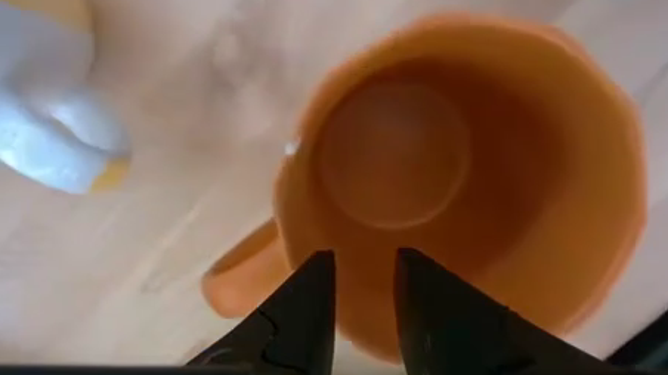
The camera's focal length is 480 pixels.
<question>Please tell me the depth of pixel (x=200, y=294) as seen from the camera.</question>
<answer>Roughly 21.2 cm</answer>
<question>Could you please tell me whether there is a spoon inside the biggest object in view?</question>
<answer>No, there is no spoon inside it.</answer>
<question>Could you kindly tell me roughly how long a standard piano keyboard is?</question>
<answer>About 1.2 metres (4 feet)</answer>
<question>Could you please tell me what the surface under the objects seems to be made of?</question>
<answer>It seems to be made of pale wood, or something with a wood-like grain.</answer>
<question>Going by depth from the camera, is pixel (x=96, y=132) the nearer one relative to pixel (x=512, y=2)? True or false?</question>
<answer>True</answer>
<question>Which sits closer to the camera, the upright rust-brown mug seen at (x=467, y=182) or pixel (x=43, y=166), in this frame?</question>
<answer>Pixel (x=43, y=166)</answer>
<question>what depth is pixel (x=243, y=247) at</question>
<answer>Roughly 20.3 cm</answer>
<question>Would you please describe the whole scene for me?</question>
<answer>A large orange mug is seen from above on a pale, wood-look surface, with its handle toward the lower left. Part of a glossy white and yellow object shows at the upper left. Two dark gripper fingers reach in from the bottom edge, and the picture is somewhat blurry.</answer>
